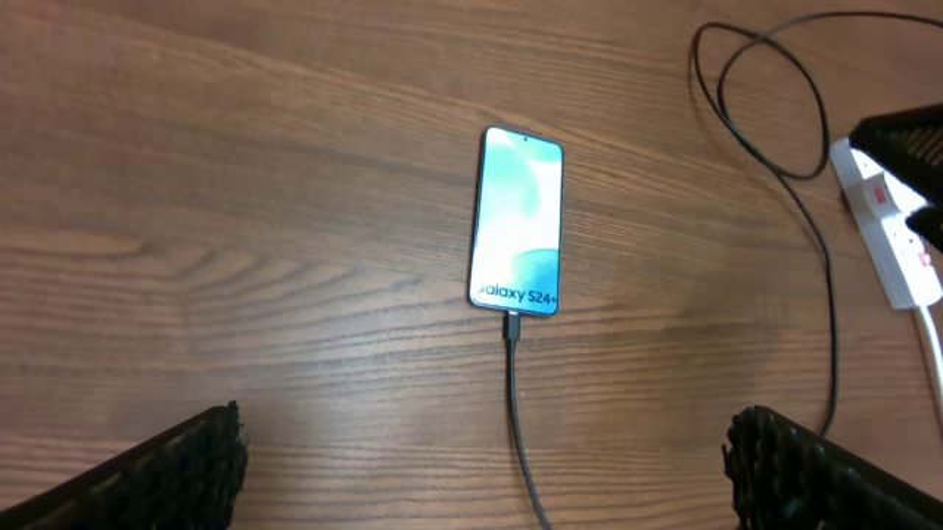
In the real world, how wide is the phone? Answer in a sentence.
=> The real-world width of the phone is close to 7.3cm.
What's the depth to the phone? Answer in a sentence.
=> The depth of the phone is 38.8cm.
